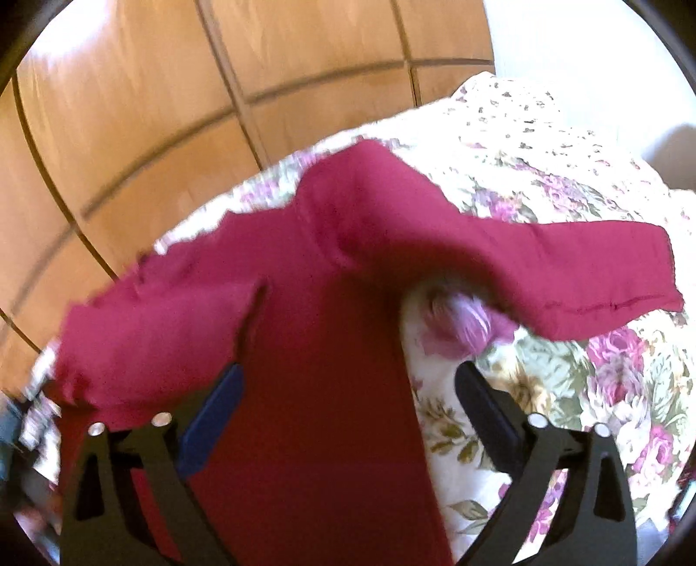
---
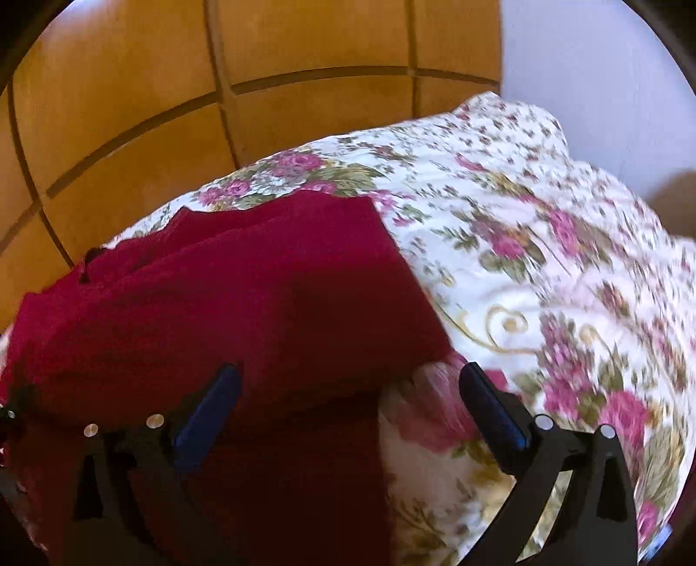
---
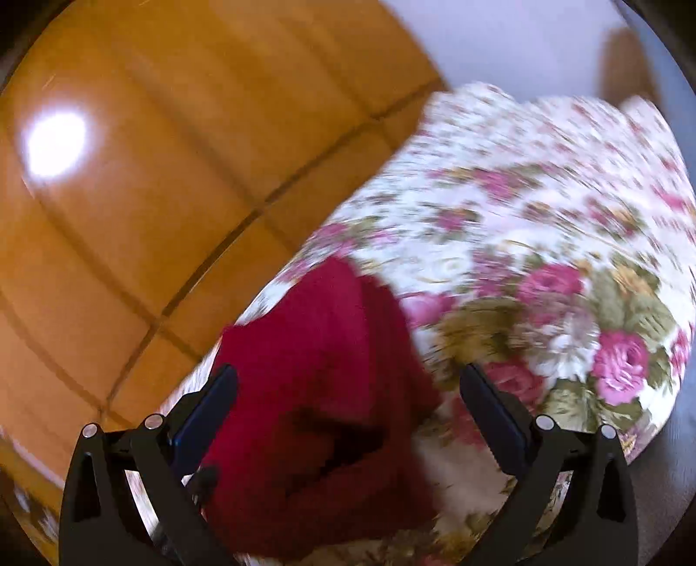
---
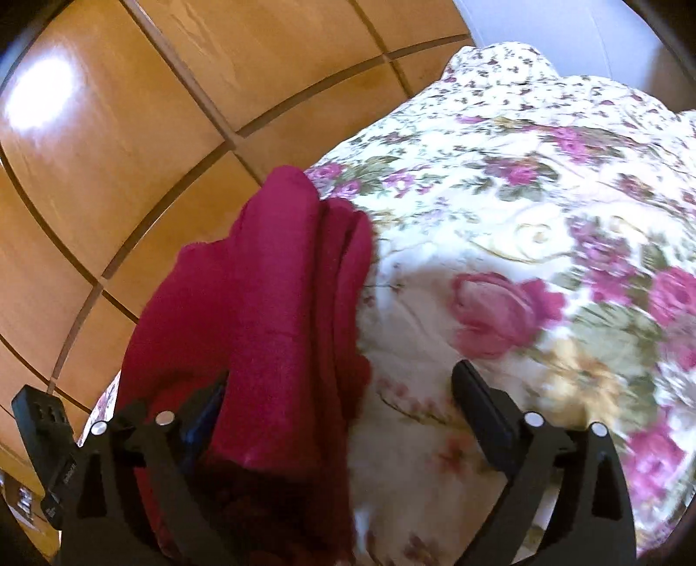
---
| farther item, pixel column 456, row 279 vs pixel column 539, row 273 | pixel column 456, row 279 |
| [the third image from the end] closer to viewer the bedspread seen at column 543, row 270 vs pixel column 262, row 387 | pixel column 262, row 387 |
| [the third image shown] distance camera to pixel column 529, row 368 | 15.2 centimeters |
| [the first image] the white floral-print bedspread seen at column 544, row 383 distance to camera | 11.5 centimeters |
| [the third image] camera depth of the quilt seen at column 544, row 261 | 19.7 centimeters |
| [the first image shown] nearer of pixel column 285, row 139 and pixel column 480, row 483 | pixel column 480, row 483 |
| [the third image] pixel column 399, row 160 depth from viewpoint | 61.8 centimeters |
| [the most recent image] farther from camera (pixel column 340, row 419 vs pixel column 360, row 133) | pixel column 360, row 133 |
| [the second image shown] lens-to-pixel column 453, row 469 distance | 9.1 centimeters |
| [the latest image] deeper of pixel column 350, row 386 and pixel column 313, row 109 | pixel column 313, row 109 |
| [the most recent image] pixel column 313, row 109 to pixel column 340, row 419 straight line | 51.5 centimeters |
